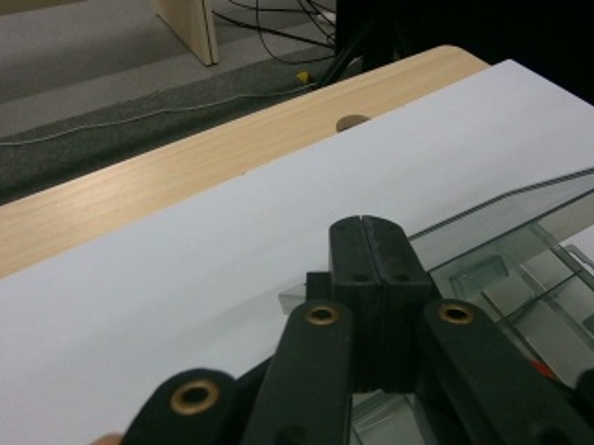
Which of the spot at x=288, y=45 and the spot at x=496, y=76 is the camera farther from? It would be the spot at x=288, y=45.
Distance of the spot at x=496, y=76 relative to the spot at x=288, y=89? Around 123.7 cm, point to point.
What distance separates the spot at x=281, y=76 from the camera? It's 168.5 cm away.
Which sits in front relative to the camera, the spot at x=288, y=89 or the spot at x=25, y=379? I'd say the spot at x=25, y=379.
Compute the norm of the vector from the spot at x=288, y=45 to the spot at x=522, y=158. Roughly 166.1 cm in a straight line.
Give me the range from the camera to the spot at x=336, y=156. The spot at x=336, y=156 sits about 38.6 cm away.
